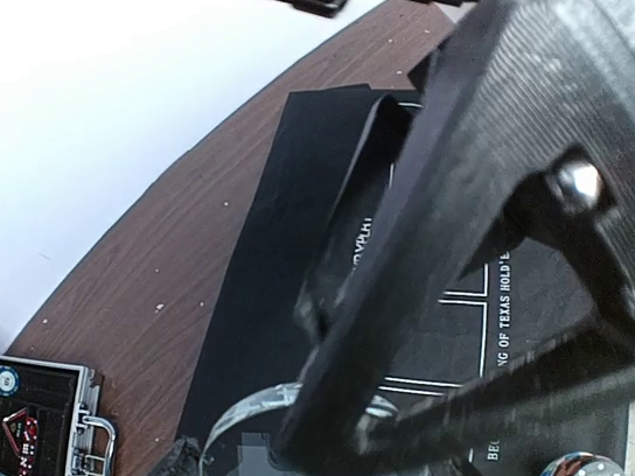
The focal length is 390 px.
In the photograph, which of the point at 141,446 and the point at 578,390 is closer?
the point at 578,390

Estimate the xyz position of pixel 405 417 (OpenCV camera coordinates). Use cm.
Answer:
(1.5, 3.0, 6.1)

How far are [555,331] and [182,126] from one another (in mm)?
496

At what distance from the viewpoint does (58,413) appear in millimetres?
338

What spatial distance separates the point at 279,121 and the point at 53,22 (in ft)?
1.005

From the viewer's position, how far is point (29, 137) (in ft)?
1.196

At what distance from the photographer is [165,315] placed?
386mm

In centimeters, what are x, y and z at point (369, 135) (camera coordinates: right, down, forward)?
(1.6, -3.1, 11.5)

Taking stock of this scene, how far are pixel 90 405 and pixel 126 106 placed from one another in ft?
1.160

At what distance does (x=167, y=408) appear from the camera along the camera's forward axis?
330mm

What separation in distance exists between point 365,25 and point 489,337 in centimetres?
51.1

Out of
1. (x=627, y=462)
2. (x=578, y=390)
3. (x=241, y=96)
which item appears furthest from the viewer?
(x=241, y=96)

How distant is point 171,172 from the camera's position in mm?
506

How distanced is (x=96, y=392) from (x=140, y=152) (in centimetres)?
30.7

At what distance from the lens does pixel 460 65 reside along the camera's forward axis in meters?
0.040

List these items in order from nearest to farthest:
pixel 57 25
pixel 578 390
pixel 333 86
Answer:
pixel 578 390 → pixel 57 25 → pixel 333 86

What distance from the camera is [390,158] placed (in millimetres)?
117

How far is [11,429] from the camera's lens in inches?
13.70

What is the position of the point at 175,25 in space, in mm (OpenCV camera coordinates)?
(-174, -267, 419)

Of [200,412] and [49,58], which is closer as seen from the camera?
[200,412]

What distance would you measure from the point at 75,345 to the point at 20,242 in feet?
0.518

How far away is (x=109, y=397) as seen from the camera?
354 mm

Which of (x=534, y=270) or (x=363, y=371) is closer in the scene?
(x=363, y=371)
